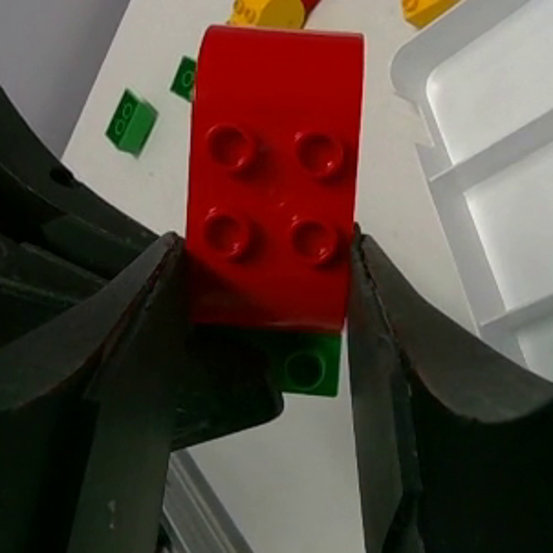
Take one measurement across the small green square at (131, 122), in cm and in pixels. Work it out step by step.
True size ≈ 4.6 cm
Opposite edges: (119, 147), (142, 102)
Size in the image = √((142 − 119)² + (147 − 102)²) = 51 px
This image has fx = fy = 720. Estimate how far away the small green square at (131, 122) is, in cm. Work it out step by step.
Depth = focal length × true size ÷ size in the image = 720 × 4.6 ÷ 51 = 64.9 cm
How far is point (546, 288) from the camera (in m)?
0.357
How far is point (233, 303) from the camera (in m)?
0.141
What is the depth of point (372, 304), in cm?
10.5
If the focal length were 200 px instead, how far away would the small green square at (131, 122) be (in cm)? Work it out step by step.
Depth = focal length × true size ÷ size in the image = 200 × 4.6 ÷ 51 = 18.0 cm
